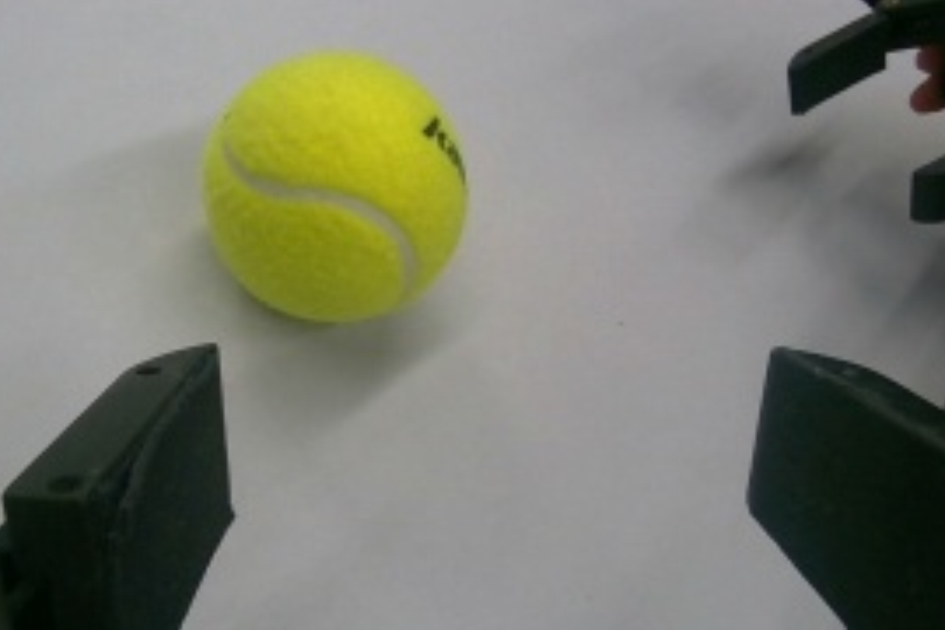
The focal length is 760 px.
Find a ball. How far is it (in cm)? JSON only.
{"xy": [334, 166], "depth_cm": 16.2}
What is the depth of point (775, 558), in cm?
23.5
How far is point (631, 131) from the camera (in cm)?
31.4
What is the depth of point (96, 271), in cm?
19.8
